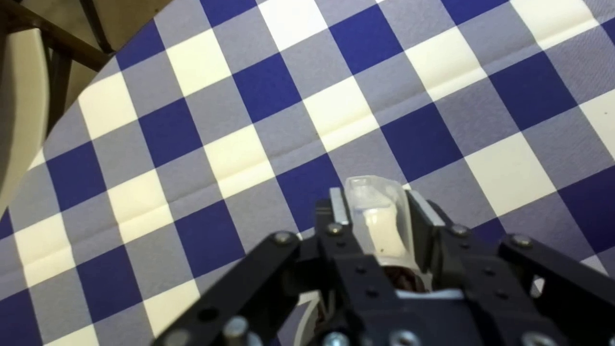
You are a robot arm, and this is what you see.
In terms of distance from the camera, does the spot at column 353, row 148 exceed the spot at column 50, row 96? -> no
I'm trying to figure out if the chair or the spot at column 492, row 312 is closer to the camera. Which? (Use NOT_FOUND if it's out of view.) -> the spot at column 492, row 312
